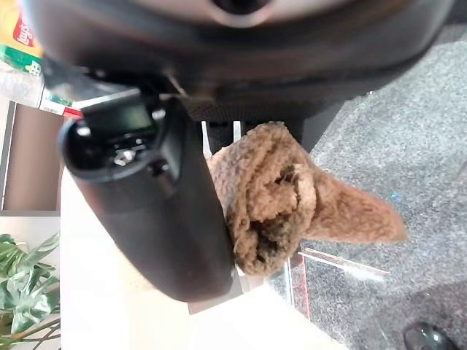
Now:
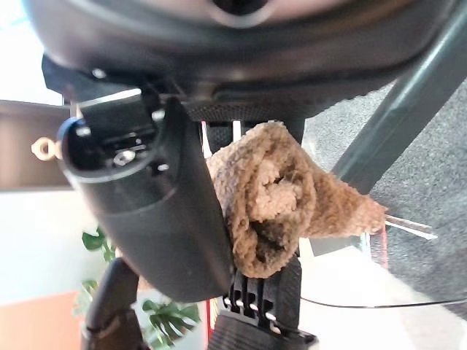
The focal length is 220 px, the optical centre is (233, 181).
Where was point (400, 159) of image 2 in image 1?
hidden
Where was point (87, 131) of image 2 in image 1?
on the gripper
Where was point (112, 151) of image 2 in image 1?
on the gripper
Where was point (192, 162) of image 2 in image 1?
on the gripper
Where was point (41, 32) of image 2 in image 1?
on the gripper
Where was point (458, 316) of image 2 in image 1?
out of view
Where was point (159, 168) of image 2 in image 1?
moved
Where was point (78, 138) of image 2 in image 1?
on the gripper
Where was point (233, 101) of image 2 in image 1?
on the gripper
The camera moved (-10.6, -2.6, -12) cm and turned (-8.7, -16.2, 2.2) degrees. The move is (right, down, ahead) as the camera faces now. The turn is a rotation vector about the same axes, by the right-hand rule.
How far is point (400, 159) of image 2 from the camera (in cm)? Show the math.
Match in image 1: hidden, so can't triangulate
Depth ≈ 60.4 cm
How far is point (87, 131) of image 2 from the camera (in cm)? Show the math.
Match in image 1: it moves with the camera, so can't triangulate
Depth ≈ 6.0 cm
